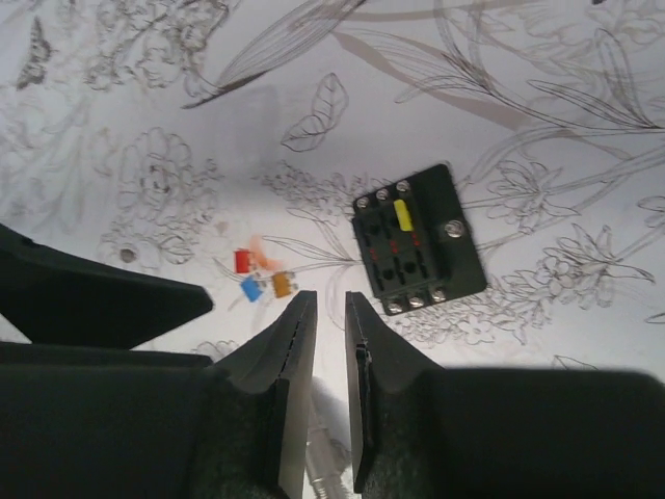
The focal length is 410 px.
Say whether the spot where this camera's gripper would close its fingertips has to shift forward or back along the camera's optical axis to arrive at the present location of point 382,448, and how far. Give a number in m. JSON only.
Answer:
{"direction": "back", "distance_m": 0.091}

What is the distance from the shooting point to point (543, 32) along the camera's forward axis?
236mm

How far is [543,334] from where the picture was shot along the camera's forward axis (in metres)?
0.24

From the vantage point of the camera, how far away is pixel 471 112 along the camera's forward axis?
25.6 centimetres

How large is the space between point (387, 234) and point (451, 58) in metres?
0.12

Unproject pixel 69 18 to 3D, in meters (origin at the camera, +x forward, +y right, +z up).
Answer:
(0.451, -0.298, 0.261)

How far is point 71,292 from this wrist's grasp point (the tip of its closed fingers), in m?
0.12

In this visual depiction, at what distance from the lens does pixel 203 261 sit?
0.36 metres

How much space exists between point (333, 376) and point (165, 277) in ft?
0.63

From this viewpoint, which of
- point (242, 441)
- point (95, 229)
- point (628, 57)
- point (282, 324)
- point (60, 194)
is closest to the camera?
point (242, 441)

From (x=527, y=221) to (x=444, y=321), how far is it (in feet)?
0.27

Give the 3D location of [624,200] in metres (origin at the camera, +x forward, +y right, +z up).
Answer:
(0.220, 0.158, 0.028)

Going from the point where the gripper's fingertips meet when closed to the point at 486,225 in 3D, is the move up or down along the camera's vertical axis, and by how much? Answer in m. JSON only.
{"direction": "up", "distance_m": 0.035}

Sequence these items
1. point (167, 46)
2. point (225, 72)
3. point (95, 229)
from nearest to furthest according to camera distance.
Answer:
point (225, 72)
point (167, 46)
point (95, 229)

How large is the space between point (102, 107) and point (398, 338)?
1.490ft

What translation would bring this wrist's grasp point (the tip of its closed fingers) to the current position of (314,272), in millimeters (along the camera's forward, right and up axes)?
(163, -11, 2)

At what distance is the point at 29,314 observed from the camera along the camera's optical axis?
0.585 feet

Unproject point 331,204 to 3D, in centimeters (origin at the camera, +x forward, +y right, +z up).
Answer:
(30.3, -0.3, 3.5)

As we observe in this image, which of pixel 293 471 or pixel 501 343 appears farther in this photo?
pixel 501 343

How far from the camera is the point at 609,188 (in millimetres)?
223

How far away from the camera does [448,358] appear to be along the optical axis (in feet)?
0.87

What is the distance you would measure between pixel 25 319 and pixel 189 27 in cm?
29.9

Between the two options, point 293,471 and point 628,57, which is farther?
point 628,57

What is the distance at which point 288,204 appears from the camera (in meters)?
0.32

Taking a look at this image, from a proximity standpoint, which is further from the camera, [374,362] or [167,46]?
[167,46]

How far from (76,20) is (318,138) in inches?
13.76

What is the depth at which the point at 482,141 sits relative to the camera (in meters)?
0.25
